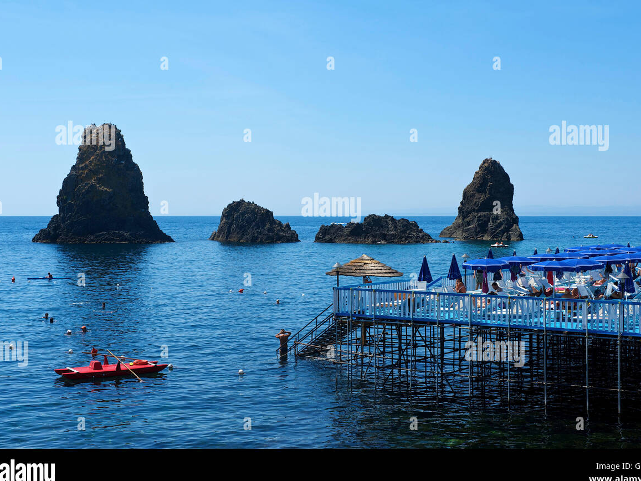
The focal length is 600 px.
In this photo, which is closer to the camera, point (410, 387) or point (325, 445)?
point (325, 445)

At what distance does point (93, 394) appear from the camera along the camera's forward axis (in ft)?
101

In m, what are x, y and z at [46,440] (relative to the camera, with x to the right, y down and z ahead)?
(-11.01, 8.05, 24.35)

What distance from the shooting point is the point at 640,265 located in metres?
45.0

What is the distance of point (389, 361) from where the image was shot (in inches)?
1359

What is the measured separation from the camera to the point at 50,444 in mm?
23854

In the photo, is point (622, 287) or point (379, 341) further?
point (379, 341)

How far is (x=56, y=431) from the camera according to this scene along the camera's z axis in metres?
25.3

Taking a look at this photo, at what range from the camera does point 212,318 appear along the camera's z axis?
5330 centimetres

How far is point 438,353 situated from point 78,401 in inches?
813

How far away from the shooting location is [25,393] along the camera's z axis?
1224 inches

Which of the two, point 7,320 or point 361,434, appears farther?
point 7,320

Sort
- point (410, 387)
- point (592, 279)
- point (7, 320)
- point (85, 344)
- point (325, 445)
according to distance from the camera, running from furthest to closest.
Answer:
point (7, 320) > point (85, 344) > point (592, 279) > point (410, 387) > point (325, 445)

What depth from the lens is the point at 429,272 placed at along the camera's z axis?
31.0 meters

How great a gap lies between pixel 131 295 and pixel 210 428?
46.2 m

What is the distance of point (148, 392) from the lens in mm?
30866

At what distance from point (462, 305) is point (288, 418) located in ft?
29.8

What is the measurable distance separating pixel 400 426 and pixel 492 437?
371 centimetres

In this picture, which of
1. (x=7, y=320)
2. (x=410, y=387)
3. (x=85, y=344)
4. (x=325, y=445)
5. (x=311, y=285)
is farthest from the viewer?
(x=311, y=285)

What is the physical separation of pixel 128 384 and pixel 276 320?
66.4 ft

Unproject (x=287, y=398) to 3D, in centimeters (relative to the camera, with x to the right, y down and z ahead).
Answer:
(-161, 766, 2920)

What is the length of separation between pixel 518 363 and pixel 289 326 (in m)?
22.7

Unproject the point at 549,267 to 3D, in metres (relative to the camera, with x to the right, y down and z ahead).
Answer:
(11.27, 1.35, 29.21)
